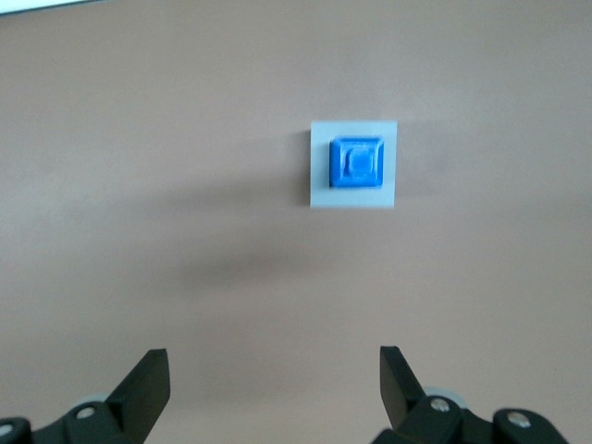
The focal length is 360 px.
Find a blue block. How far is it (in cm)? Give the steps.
Pixel: (350, 182)
Edge pixels: (353, 121), (353, 206)
Apparent span = 206 - 121 = 85 px
True span ~ 9.2 cm
Depth = focal length * true span / apparent span = 360 * 9.2 / 85 = 39.0 cm
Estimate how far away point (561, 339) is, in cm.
48.7
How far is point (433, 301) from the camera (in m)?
0.48
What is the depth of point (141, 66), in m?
0.45
